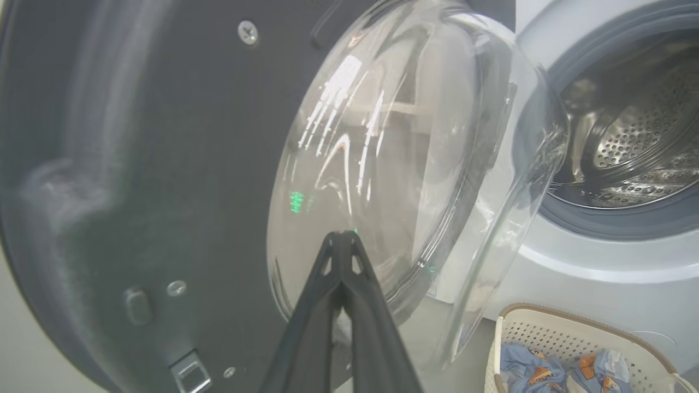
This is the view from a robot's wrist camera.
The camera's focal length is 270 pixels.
how far behind the spot at (x=101, y=40), depth-wise, is the spot at (x=317, y=51) in centimetres? Reply in plain English. -> The camera's distance to the spot at (x=317, y=51) is greater than its distance to the spot at (x=101, y=40) by 4.4 centimetres.
How far is the spot at (x=95, y=170) away from the spot at (x=335, y=44) in centimetres? Reply in plain English. -> The estimated distance from the spot at (x=335, y=44) to the spot at (x=95, y=170) is 9.7 centimetres.
What's the range from the camera to the spot at (x=522, y=312) in centimetres? Reply in plain English. -> The spot at (x=522, y=312) has a depth from the camera of 53.4 centimetres.
The spot at (x=131, y=190) or the spot at (x=335, y=44): which one is nearer the camera? Reply in plain English. -> In the comparison between the spot at (x=131, y=190) and the spot at (x=335, y=44), the closer to the camera is the spot at (x=131, y=190).
For this image, determine the depth of the spot at (x=162, y=36). (in centimetres) Reply in plain English. -> Along the camera's viewing axis, the spot at (x=162, y=36) is 7.4 centimetres out.
